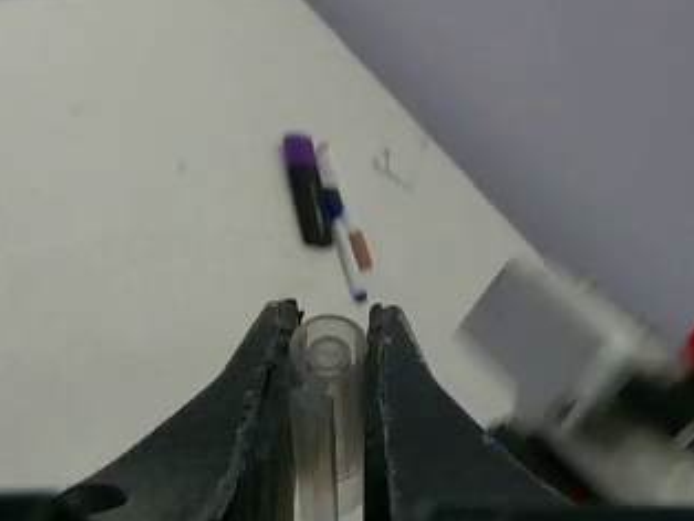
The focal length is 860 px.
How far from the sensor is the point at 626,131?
0.77 metres

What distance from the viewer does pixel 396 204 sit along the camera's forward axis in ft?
2.36

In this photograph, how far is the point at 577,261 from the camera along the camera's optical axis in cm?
85.3

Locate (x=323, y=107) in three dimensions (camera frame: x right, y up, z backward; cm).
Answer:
(-2.0, 13.4, -74.5)

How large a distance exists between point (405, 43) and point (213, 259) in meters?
0.40

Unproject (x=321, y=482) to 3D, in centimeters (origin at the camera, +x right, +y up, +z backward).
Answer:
(-0.4, -3.2, -13.0)

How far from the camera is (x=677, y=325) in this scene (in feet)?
2.67

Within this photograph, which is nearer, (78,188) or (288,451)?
(288,451)

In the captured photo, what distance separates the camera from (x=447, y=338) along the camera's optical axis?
65.4 cm

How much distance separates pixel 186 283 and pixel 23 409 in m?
0.13

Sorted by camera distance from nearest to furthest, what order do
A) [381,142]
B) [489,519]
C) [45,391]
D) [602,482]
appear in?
[489,519] < [602,482] < [45,391] < [381,142]

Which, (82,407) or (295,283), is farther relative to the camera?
(295,283)

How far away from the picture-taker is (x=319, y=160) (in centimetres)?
69.8

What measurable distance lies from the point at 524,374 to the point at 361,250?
464mm

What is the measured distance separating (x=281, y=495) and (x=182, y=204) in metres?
0.50

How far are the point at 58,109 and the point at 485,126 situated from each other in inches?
17.01

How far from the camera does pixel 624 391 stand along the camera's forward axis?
0.592ft

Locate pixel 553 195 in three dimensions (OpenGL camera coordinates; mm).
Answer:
(204, 65, -839)

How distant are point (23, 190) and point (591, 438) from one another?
421 mm

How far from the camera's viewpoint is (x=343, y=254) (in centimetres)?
64.7

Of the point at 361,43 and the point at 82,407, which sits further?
the point at 361,43

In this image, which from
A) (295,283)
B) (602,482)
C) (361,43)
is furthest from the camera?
(361,43)

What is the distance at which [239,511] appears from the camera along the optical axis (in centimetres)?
7.8
